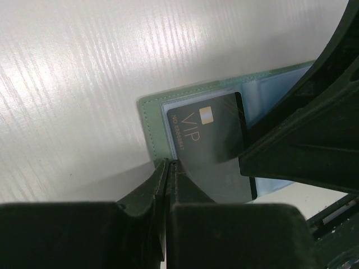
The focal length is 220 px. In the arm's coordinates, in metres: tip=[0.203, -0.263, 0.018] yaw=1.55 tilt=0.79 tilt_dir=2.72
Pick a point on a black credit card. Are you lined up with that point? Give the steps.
Black credit card: pixel (210, 135)
Spot straight below the gripper: (168, 162)
Gap right in the image ≈ 0.030 m
Gap up in the image ≈ 0.018 m
Image right, in the arm's axes = (cos(yaw), sin(yaw)) = (cos(1.55), sin(1.55)) = (0.021, 1.000)
Image up, in the arm's axes = (-sin(yaw), cos(yaw)) = (-1.000, 0.021)
Move = gap right * image right + gap up * image up = 0.030 * (0.021, 1.000) + 0.018 * (-1.000, 0.021) = (-0.017, 0.030) m
Goal = tip + move = (0.203, -0.263) + (-0.017, 0.030) = (0.186, -0.233) m
Distance to move = sqrt((-0.017)^2 + 0.030^2) = 0.034 m
Lined up (within 0.02 m)? 0.034 >= 0.02, so no
